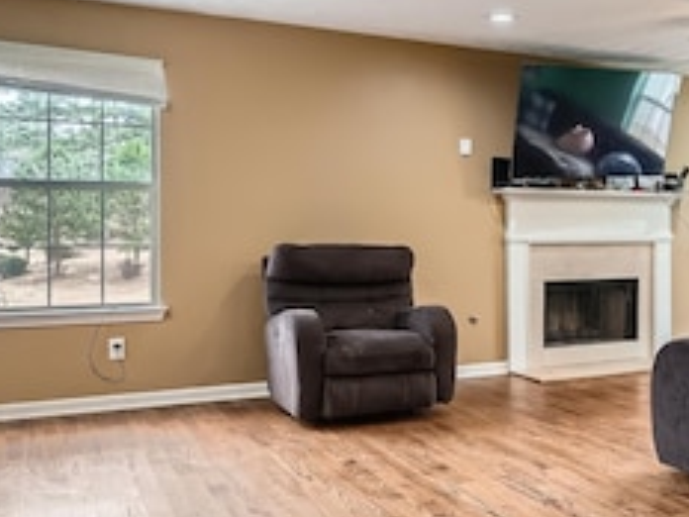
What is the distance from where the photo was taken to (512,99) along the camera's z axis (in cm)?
630

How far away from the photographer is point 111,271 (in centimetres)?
560

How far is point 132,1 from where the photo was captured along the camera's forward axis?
5.44 m

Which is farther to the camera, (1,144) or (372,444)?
(1,144)

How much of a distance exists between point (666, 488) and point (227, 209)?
3.39 m

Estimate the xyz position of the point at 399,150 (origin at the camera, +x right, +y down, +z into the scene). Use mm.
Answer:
(428, -770, 6053)

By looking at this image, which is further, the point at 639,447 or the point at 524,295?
the point at 524,295

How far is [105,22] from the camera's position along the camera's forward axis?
216 inches

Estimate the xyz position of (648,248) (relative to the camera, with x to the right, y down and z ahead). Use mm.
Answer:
(2482, -85, 6501)

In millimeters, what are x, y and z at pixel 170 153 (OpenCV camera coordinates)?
(-974, -648, 5601)

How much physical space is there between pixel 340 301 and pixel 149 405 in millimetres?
1264

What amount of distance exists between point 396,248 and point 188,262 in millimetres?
1268

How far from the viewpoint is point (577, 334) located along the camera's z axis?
6.40 metres

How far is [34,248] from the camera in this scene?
550 centimetres

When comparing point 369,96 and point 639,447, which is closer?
point 639,447

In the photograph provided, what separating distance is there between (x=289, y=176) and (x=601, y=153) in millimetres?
2384

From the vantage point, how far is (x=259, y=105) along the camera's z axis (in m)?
5.74

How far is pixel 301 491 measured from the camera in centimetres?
365

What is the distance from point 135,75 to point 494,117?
243 centimetres

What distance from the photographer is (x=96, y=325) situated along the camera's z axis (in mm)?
5536

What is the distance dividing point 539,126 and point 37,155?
3239 millimetres
